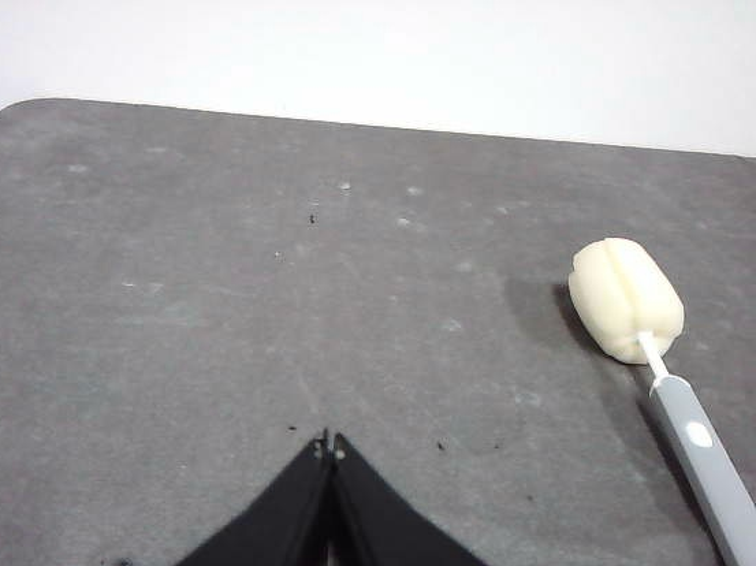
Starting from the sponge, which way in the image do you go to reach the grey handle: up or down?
down
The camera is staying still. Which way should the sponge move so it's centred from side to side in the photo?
left
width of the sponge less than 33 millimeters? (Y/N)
N
